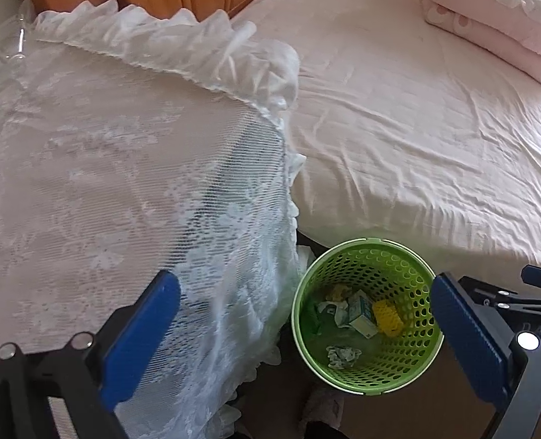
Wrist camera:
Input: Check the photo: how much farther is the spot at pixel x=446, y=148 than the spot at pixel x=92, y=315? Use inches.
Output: 17.6
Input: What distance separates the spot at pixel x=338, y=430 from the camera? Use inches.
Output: 32.2
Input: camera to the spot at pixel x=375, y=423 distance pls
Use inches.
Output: 32.6
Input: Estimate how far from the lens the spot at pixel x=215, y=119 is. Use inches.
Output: 9.9
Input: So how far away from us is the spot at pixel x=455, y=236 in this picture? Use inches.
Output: 21.2
